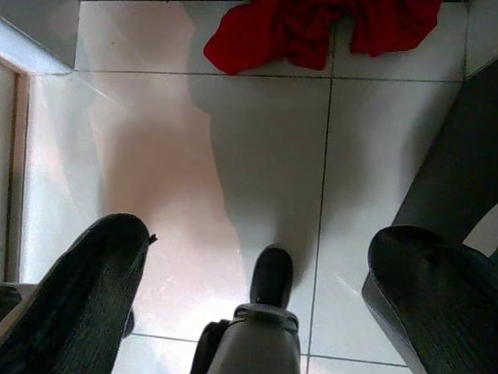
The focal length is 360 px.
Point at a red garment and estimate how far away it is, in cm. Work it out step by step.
Position in the image: (262, 31)
Edges: (210, 38), (433, 27)
Apparent span = √((433 - 210)² + (38 - 27)²) = 223 px
True span ≈ 36.5 cm
Distance from the camera = focal length · true span / apparent span = 360 · 36.5 / 223 = 58.9 cm
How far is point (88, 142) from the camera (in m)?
0.675
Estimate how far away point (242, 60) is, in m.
0.611
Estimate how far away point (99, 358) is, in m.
0.074
